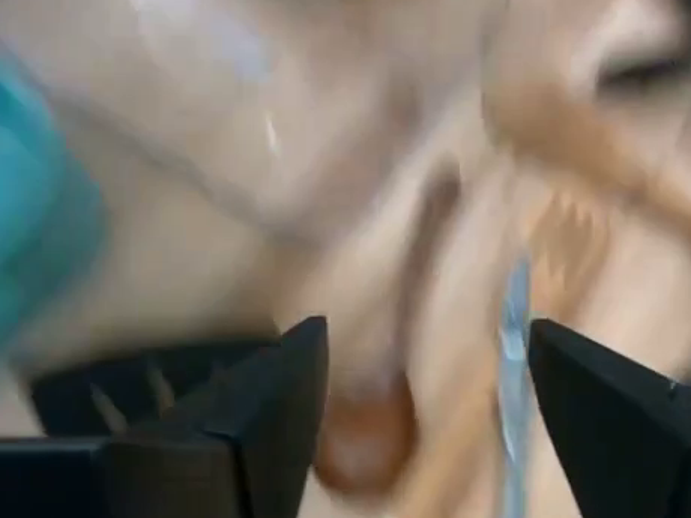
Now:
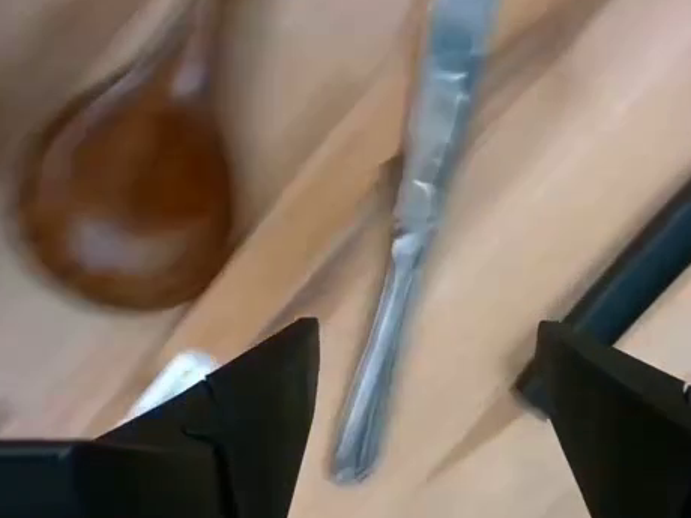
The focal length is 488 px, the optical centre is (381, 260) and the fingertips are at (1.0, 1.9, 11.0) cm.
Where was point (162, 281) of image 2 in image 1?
[373, 467]
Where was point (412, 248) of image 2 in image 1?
[515, 447]
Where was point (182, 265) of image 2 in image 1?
[386, 458]
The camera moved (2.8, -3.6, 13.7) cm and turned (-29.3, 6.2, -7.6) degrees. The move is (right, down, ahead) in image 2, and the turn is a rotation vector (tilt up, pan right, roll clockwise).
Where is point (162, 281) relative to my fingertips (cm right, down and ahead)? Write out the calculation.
Match in image 1: (373, 467)
Lens distortion: small
Corrected for the turn = (373, 467) rotated by (29.3, -6.2, 7.6) degrees = (312, 201)
Disparity in x = 312 - 162 = 150 px
Pixels from centre = 312 - 381 = -69 px
Depth = (focal length * move right - pixels from centre * move ahead) / disparity = (488 * 2.8 - (-69) * 13.7) / 150 = (1366.4 - (-945.3)) / 150 = 2311.7 / 150 = 15.4 cm
Right of the camera = (x - centre x) * depth / focal length = (162 - 381) * 15.4 / 488 = -6.9 cm
Down from the camera = (y - centre y) * depth / focal length = (281 - 260) * 15.4 / 488 = 0.7 cm
Offset = (right, down, depth) - fingertips = (-6.9, 0.7, 15.4) - (1.0, 1.9, 11.0) = (-7.9, -1.2, 4.4) cm
Would the fingertips close on that exact spot? no
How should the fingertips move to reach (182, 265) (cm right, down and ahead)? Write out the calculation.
Match in image 1: (386, 458)
Lens distortion: small
Corrected for the turn = (386, 458) rotated by (29.3, -6.2, 7.6) degrees = (325, 195)
Disparity in x = 325 - 182 = 143 px
Pixels from centre = 325 - 381 = -56 px
Depth = (focal length * move right - pixels from centre * move ahead) / disparity = (488 * 2.8 - (-56) * 13.7) / 143 = (1366.4 - (-767.2)) / 143 = 2133.6 / 143 = 14.9 cm
Right of the camera = (x - centre x) * depth / focal length = (182 - 381) * 14.9 / 488 = -6.1 cm
Down from the camera = (y - centre y) * depth / focal length = (265 - 260) * 14.9 / 488 = 0.2 cm
Offset = (right, down, depth) - fingertips = (-6.1, 0.2, 14.9) - (1.0, 1.9, 11.0) = (-7.1, -1.7, 3.9) cm
Would the fingertips close on that exact spot? no
